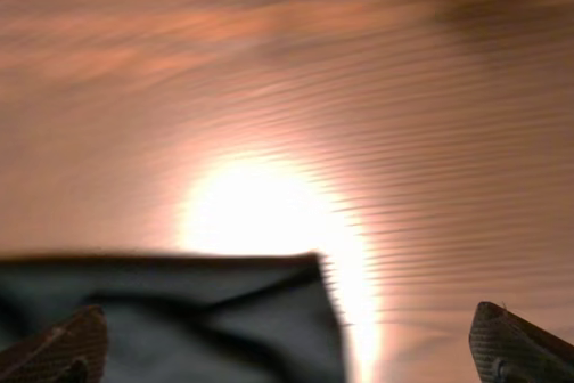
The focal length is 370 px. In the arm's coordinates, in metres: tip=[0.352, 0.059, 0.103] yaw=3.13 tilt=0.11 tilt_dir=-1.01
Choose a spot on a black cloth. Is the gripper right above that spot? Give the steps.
Black cloth: at (222, 324)
Where the gripper would land: (299, 192)
Error right in the image ≈ -0.050 m
Error up in the image ≈ -0.094 m
Image right, in the arm's axes = (cos(yaw), sin(yaw)) = (cos(3.13), sin(3.13)) = (-1.000, 0.012)
Image up, in the arm's axes = (-sin(yaw), cos(yaw)) = (-0.012, -1.000)
Move = error right · image right + error up · image up = -0.050 · (-1.000, 0.012) + (-0.094) · (-0.012, -1.000) = (0.051, 0.093) m
Target = tip + move = (0.352, 0.059) + (0.051, 0.093) = (0.403, 0.152) m
Length of the move = √(0.051² + 0.093²) = 0.106 m
Lined up (within 0.02 m)? 0.106 ≥ 0.02, so no
